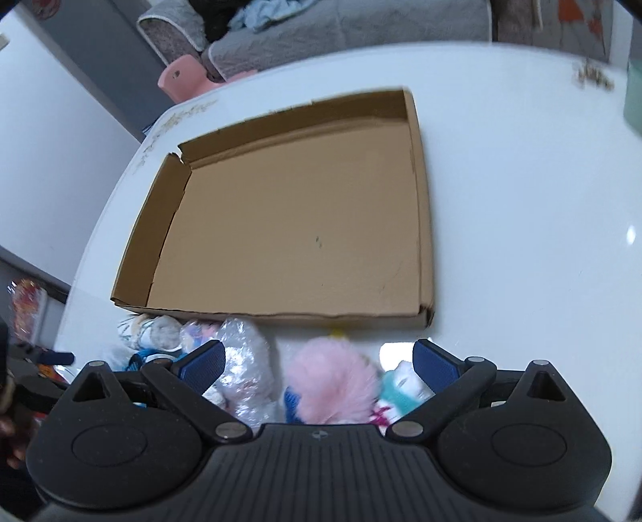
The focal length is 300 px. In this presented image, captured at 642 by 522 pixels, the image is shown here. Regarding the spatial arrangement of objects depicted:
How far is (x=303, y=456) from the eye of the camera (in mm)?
50

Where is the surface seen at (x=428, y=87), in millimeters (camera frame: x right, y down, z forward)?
(124, -235, 293)

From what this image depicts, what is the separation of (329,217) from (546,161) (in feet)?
0.735

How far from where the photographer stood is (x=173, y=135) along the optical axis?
457 mm

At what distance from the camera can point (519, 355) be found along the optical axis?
17.5cm

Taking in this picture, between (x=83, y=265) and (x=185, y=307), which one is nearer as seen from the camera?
(x=185, y=307)

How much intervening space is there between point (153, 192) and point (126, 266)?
9.3cm

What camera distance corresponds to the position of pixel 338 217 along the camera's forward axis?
0.852ft

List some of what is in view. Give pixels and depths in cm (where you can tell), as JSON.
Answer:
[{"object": "white table", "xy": [522, 201], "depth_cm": 21.1}, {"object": "pink fluffy sock", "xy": [333, 382]}]

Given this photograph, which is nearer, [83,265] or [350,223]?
[350,223]

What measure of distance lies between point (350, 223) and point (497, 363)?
0.540 ft

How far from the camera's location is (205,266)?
0.954 feet

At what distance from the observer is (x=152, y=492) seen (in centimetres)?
3.5

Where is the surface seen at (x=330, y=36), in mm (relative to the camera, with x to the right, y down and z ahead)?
(10, -745, 685)

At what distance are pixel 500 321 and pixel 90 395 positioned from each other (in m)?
0.234

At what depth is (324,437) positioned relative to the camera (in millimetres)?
56

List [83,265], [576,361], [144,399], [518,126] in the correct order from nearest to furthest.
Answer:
[144,399] < [576,361] < [518,126] < [83,265]

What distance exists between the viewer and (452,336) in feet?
0.649
